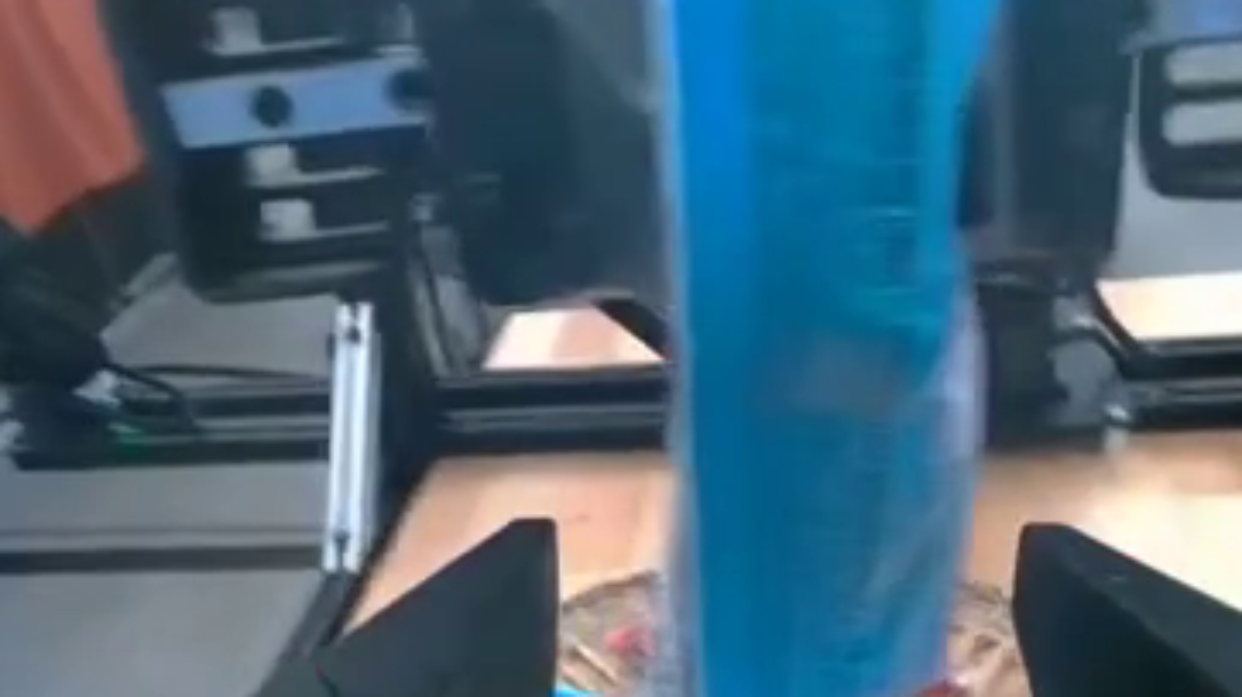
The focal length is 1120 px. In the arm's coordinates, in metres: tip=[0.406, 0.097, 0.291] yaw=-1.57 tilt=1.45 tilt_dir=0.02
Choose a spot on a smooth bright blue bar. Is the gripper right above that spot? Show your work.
Smooth bright blue bar: at (825, 266)
Spot straight below the gripper: (802, 588)
Error right in the image ~ 0.005 m
Error up in the image ~ 0.001 m
Image right, in the arm's axes = (cos(yaw), sin(yaw)) = (cos(-1.57), sin(-1.57)) = (0.001, -1.000)
Image up, in the arm's axes = (-sin(yaw), cos(yaw)) = (1.000, 0.001)
Move = error right * image right + error up * image up = 0.005 * (0.001, -1.000) + 0.001 * (1.000, 0.001) = (0.001, -0.005) m
New position = tip + move = (0.406, 0.097) + (0.001, -0.005) = (0.407, 0.092) m
Distance to move = sqrt(0.001**2 + (-0.005)**2) = 0.005 m
Lined up (within 0.02 m)? 0.005 < 0.02, so yes
